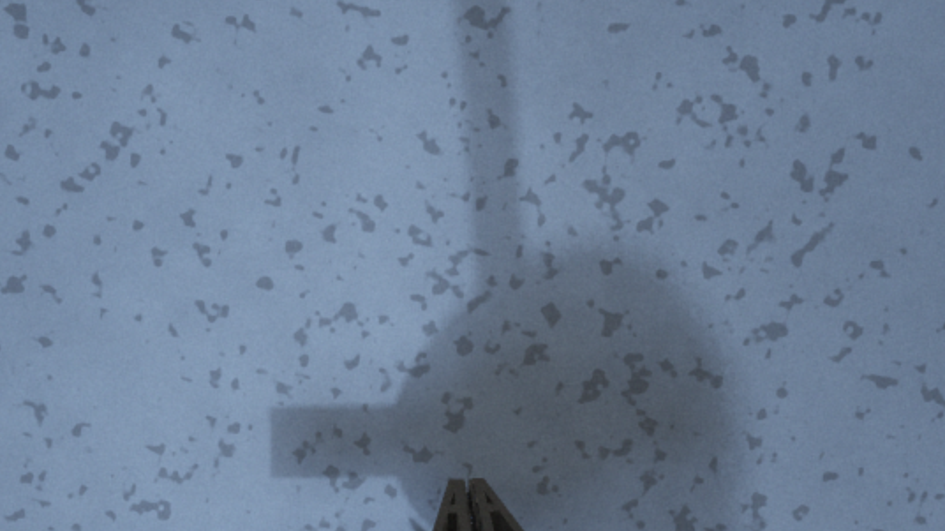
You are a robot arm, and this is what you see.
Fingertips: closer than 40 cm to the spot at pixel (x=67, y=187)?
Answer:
yes
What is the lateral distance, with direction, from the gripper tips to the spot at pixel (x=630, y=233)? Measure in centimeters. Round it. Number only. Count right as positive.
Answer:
+5
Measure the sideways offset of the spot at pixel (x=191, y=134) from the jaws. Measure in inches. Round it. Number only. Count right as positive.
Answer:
-3
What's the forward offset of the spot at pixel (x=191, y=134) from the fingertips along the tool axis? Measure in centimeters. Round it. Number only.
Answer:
6
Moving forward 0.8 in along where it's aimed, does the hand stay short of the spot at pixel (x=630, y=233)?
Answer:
yes
